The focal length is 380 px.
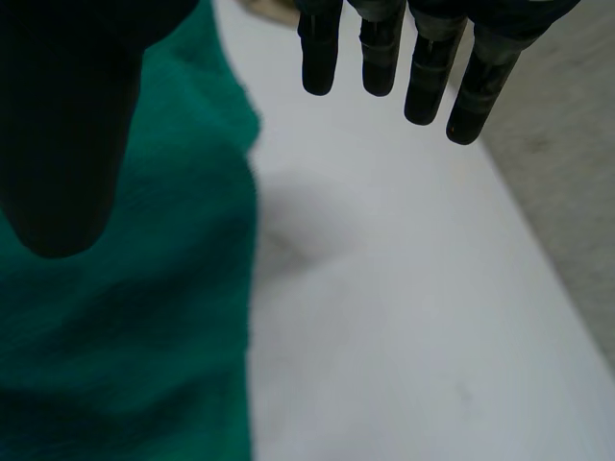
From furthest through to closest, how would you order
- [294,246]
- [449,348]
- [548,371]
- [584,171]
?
[584,171]
[548,371]
[449,348]
[294,246]

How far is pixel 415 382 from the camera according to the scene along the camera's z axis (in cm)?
31.0

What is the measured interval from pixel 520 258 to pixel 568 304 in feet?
0.465

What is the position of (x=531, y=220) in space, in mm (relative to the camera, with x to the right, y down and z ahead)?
(379, -12, 625)

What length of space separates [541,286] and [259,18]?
20.79 inches

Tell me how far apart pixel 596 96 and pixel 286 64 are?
1.512 feet

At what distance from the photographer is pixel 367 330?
0.988 feet

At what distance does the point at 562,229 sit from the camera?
59.7 centimetres

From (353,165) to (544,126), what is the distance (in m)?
0.396

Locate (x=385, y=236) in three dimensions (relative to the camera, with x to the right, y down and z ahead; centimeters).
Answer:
(7.9, 0.9, 36.6)

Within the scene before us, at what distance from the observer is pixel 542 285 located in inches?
22.12

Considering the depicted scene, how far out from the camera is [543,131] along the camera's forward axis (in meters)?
0.588

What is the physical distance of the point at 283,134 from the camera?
0.337m

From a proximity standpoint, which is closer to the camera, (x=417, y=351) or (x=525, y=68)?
(x=417, y=351)

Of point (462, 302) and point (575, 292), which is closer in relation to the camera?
point (462, 302)

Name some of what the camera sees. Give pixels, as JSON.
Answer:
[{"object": "green towel", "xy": [126, 347]}]

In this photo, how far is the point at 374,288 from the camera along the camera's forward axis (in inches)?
12.85

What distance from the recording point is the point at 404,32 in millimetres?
644
